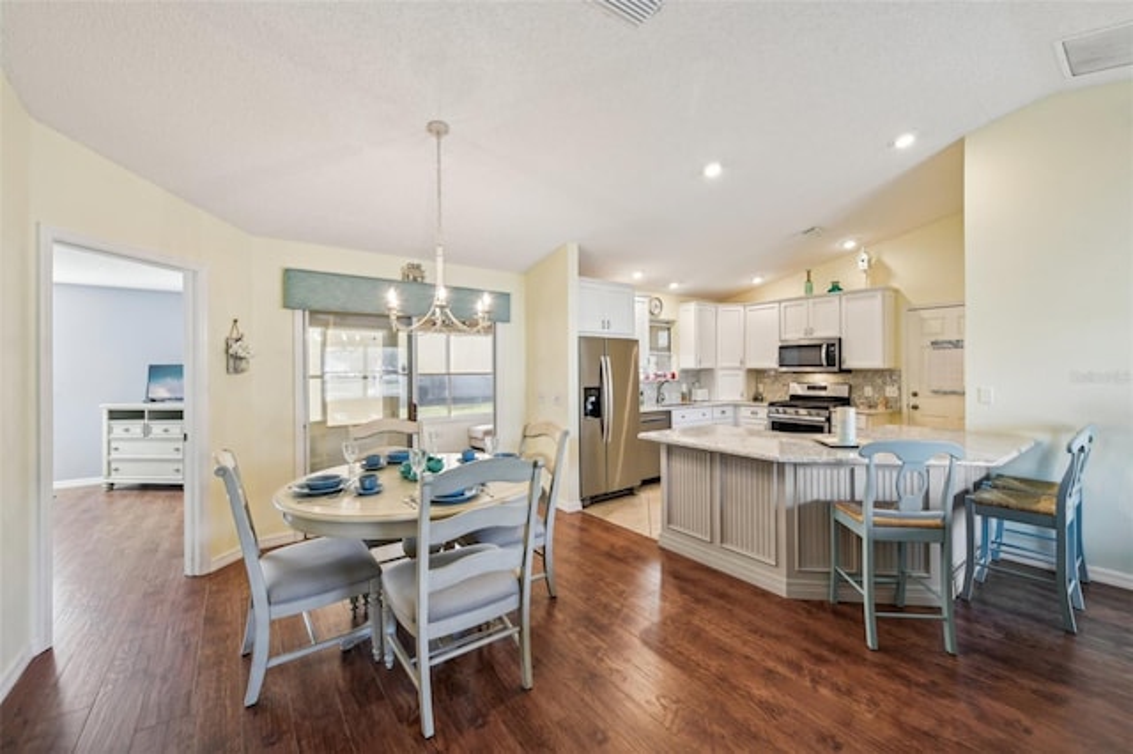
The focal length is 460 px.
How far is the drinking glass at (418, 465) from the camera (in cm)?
235.0
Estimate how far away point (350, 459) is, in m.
2.46
